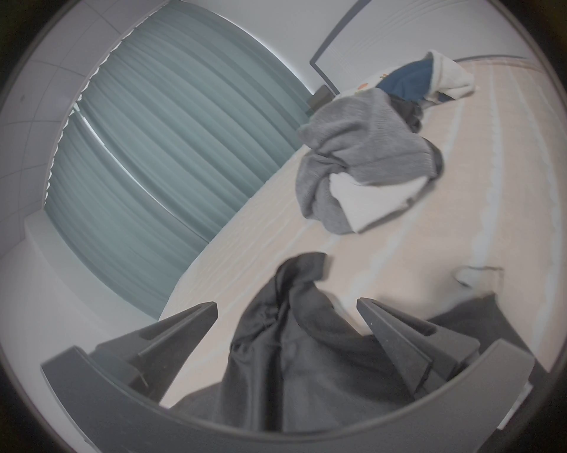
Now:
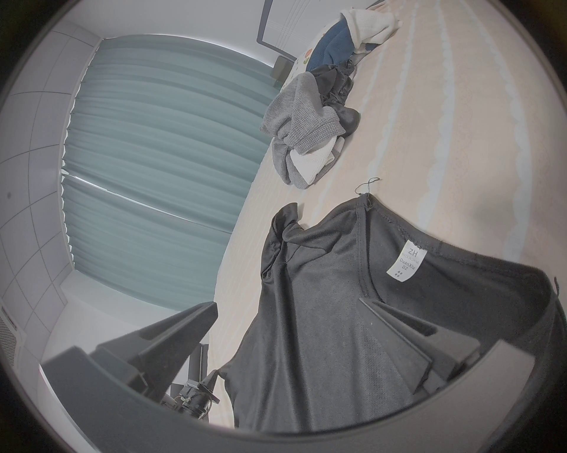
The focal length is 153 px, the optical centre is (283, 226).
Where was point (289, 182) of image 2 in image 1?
[309, 215]
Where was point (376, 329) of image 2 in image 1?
on the gripper
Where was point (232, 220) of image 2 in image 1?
[214, 229]
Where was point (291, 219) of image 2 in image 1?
[310, 278]
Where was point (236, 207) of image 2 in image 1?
[223, 218]
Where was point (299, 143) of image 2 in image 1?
[372, 164]
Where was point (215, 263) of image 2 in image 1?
[180, 267]
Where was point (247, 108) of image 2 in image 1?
[272, 123]
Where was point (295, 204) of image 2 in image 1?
[323, 256]
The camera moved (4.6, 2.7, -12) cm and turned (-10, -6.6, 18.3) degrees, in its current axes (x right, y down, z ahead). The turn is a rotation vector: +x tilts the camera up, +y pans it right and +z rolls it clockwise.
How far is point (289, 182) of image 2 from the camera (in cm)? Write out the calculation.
In image 1: (309, 215)
Lens distortion: small
Without the rotation = (309, 215) rotated by (10, 6.6, -18.3) degrees = (319, 176)
Shift in x = 319 − 289 = 30 px
Pixels from centre = 319 − 283 = 36 px
Depth = (focal length × move right − pixels from centre × move ahead) ÷ shift = (153 × 4.6 − 36 × (-12)) ÷ 30 = (703.8 − (-432)) ÷ 30 = 1135.8 ÷ 30 = 37.9 cm
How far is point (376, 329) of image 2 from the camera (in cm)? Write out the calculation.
In image 1: it moves with the camera, so can't triangulate
Depth by eye ≈ 6.7 cm
